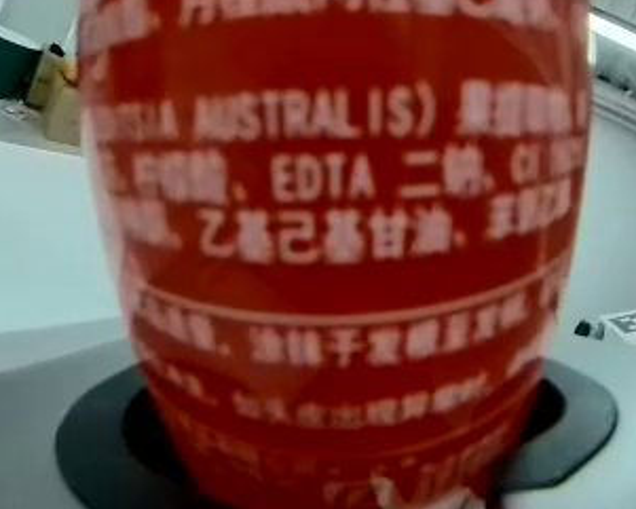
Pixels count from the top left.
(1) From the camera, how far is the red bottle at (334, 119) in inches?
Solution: 2.2 inches
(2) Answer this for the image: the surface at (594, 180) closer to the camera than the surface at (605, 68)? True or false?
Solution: false
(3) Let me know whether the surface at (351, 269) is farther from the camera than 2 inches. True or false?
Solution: true
